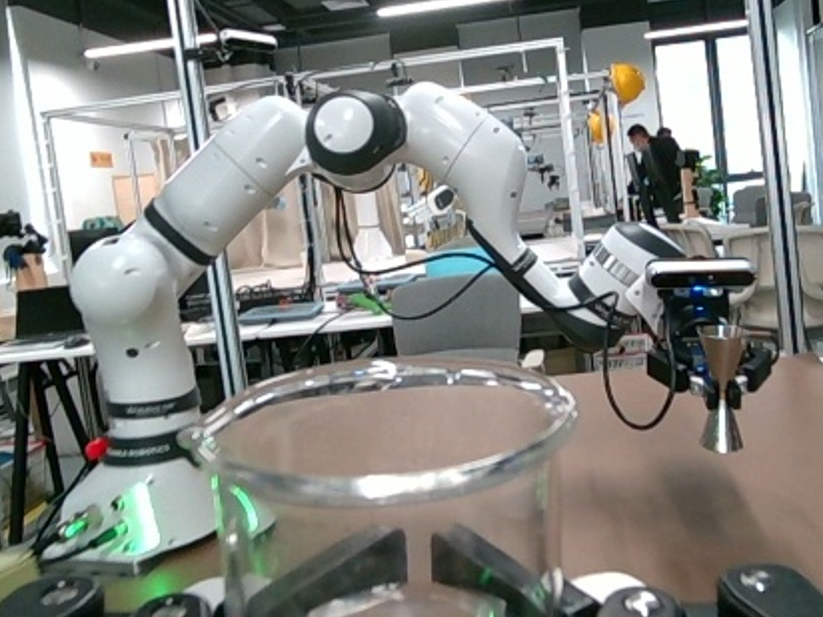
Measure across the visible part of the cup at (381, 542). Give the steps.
True span: about 4.6 cm
Opposite edges: (222, 542), (558, 542)
Apparent span = 558 - 222 = 336 px
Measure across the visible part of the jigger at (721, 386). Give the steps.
True span: about 14.2 cm
Opposite edges: (721, 326), (721, 452)
Apparent span = 452 - 326 = 126 px
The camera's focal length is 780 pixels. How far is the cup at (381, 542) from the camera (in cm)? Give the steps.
Depth = focal length * true span / apparent span = 780 * 4.6 / 336 = 10.7 cm
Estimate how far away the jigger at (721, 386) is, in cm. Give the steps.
Depth = focal length * true span / apparent span = 780 * 14.2 / 126 = 87.9 cm
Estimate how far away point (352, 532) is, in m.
0.099
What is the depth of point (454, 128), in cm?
95.0
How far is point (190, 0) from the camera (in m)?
1.621
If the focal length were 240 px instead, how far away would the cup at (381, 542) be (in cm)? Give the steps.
Depth = focal length * true span / apparent span = 240 * 4.6 / 336 = 3.3 cm
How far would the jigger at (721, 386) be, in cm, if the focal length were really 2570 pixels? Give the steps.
Depth = focal length * true span / apparent span = 2570 * 14.2 / 126 = 289.6 cm
